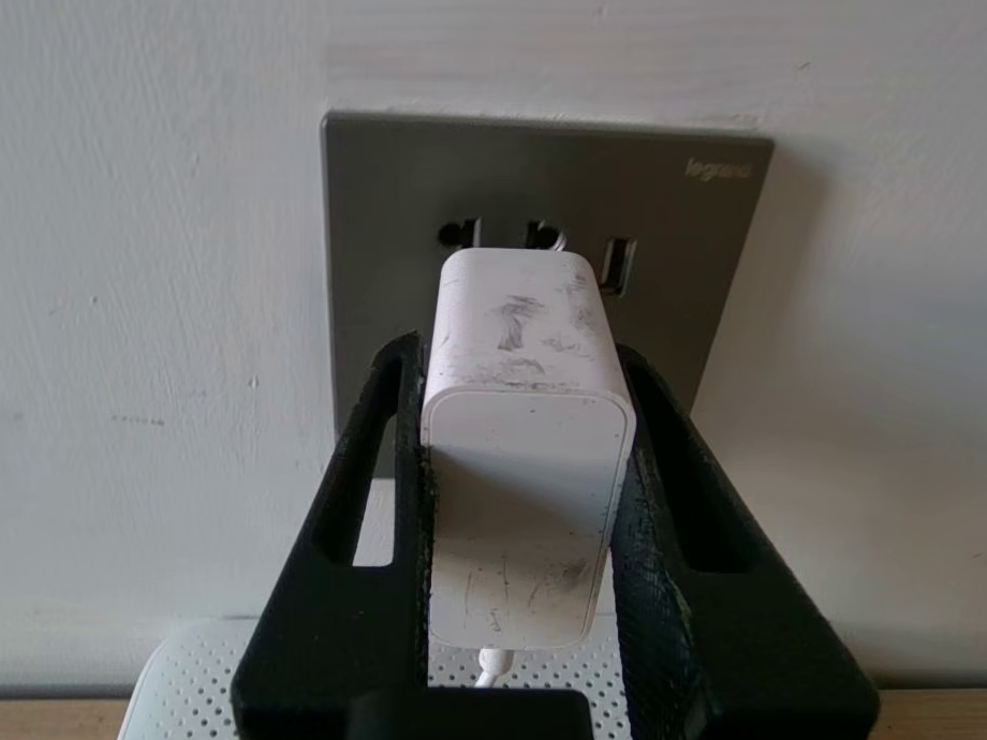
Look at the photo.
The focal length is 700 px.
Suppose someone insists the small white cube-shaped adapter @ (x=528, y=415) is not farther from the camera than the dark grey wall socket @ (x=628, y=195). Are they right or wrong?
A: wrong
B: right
B
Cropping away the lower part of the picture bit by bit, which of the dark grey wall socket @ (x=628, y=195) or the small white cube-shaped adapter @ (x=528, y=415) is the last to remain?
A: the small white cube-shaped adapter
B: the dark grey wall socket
B
